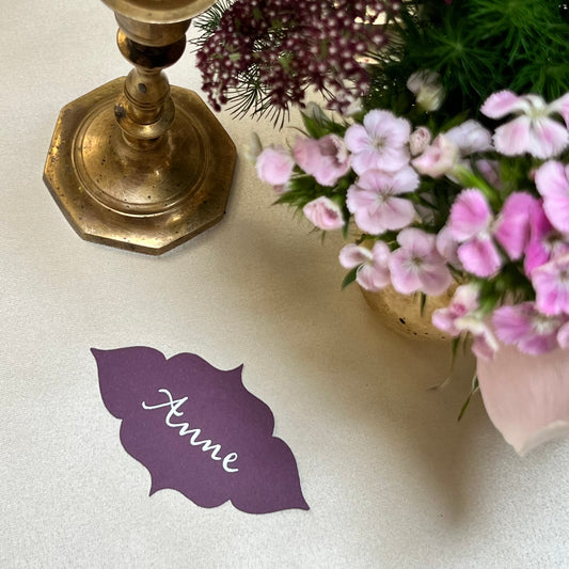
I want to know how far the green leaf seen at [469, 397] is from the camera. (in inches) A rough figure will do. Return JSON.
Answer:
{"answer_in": 16}
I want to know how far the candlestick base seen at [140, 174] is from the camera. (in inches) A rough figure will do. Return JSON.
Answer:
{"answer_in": 20}
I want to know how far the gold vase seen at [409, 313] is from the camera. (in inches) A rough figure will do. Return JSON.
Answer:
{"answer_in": 18}
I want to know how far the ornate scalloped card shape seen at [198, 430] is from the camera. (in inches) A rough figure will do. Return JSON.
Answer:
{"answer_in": 19}
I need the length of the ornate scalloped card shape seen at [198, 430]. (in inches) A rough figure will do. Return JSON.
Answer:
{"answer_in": 4}
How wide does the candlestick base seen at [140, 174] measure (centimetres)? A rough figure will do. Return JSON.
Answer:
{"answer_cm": 8}
